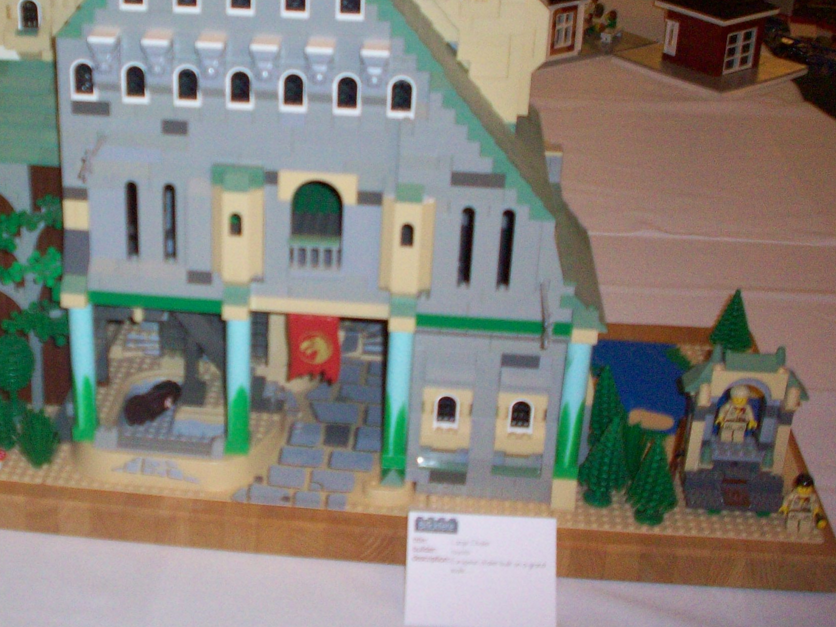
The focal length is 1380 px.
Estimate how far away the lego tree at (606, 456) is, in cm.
90.7
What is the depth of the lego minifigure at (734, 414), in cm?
90.7
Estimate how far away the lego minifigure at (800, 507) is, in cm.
88.1
